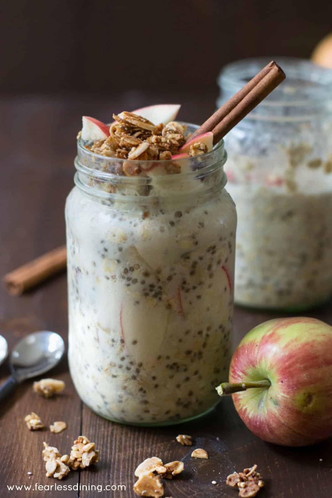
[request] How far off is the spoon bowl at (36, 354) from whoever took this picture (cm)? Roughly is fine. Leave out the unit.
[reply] 57
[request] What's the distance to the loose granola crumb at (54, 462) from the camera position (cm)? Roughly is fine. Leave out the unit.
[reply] 48
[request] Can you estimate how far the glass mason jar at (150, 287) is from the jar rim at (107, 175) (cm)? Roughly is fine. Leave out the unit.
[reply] 5
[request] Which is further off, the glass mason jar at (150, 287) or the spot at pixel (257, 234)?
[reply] spot at pixel (257, 234)
